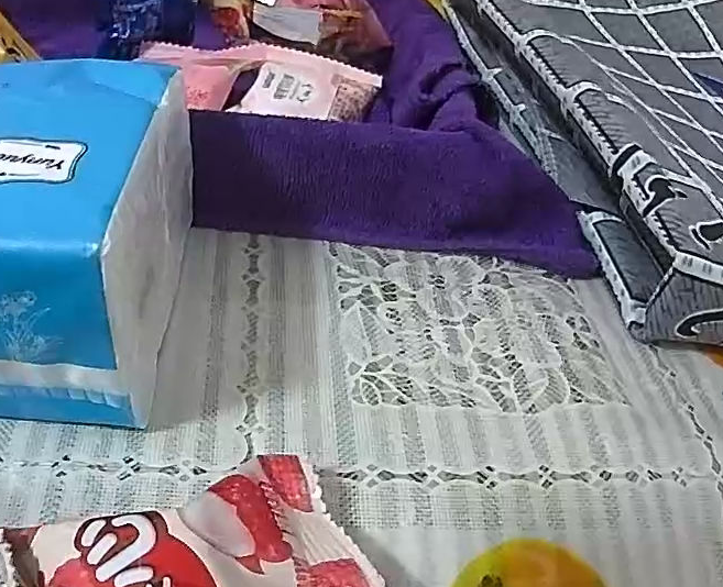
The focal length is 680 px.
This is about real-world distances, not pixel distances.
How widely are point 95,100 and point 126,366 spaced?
62mm

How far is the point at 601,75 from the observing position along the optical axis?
0.242 metres

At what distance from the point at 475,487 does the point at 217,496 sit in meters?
0.062

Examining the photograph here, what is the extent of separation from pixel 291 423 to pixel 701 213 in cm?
14.0

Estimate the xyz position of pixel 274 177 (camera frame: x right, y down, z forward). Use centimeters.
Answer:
(-2.4, -3.4, 19.8)

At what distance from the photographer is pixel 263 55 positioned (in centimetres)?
25.7

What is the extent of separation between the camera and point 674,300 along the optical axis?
181 millimetres

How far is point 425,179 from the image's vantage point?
0.656ft

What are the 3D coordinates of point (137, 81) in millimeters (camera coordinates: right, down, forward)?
(-51, -53, 153)

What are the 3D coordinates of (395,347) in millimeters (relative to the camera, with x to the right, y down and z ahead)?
(9, 14, 176)

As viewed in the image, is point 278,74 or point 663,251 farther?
point 278,74

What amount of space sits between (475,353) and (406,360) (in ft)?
0.066

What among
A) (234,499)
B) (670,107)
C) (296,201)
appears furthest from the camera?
(670,107)

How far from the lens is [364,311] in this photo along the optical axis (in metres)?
0.185

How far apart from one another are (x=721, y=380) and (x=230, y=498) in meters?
0.161

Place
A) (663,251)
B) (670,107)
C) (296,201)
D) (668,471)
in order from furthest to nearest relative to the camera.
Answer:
1. (670,107)
2. (296,201)
3. (663,251)
4. (668,471)

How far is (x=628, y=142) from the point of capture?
204mm

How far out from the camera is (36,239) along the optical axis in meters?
0.106

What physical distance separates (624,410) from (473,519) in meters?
0.061

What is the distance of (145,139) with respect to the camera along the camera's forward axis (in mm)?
133

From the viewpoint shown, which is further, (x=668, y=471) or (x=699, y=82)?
(x=699, y=82)

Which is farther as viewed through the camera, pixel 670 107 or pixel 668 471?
pixel 670 107

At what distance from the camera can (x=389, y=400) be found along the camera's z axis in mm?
162
